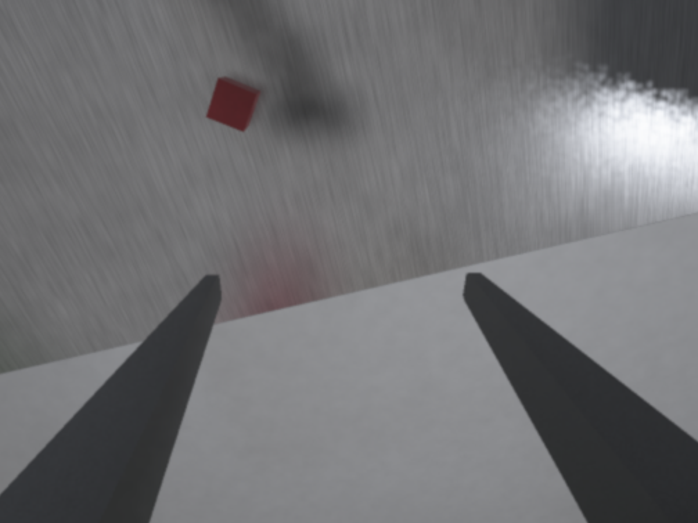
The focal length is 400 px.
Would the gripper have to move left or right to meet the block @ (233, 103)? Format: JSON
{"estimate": "left"}
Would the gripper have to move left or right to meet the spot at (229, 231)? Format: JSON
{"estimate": "left"}
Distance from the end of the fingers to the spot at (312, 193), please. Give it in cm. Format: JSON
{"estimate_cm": 18.2}
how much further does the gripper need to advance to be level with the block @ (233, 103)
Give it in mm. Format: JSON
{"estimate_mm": 153}
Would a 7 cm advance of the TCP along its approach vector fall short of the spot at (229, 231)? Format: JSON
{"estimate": true}
